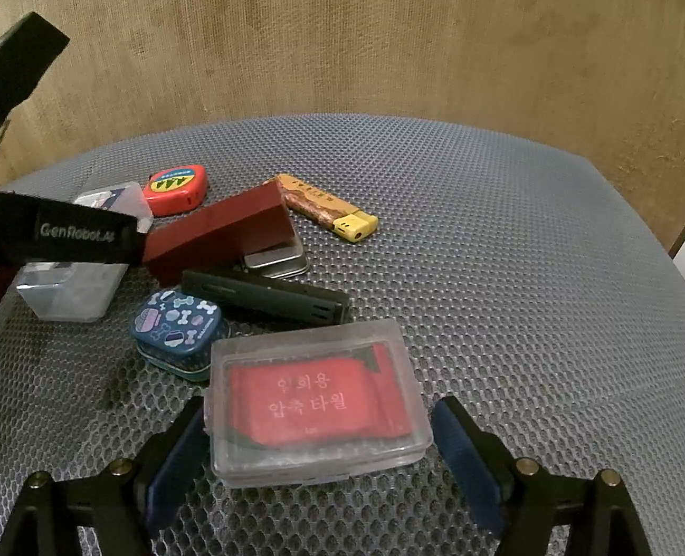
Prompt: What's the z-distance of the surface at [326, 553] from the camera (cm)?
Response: 8.7cm

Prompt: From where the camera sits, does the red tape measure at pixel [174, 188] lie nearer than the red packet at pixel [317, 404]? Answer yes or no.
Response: No

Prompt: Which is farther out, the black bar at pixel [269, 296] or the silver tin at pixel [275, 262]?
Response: The silver tin

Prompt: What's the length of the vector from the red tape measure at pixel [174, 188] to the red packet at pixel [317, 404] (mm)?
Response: 177mm

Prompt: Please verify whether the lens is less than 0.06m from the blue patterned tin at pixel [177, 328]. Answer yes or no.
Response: No

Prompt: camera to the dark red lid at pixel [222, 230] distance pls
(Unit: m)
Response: 0.147m

